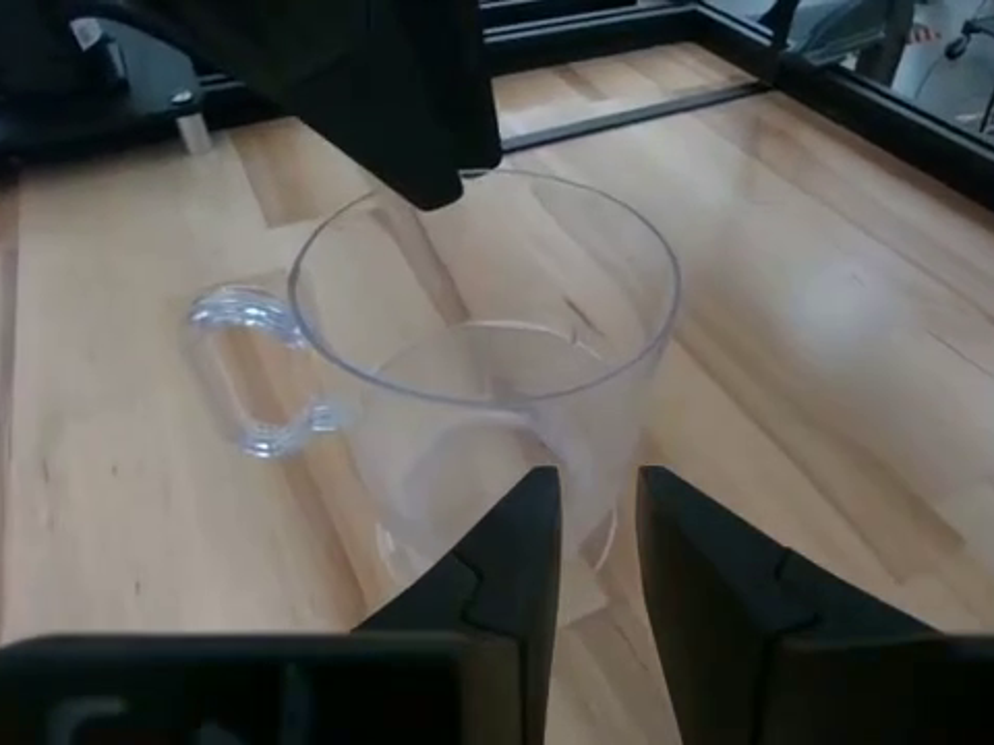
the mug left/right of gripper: Left.
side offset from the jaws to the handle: Left: 95 mm.
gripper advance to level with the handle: 87 mm.
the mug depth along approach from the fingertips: 142 mm.
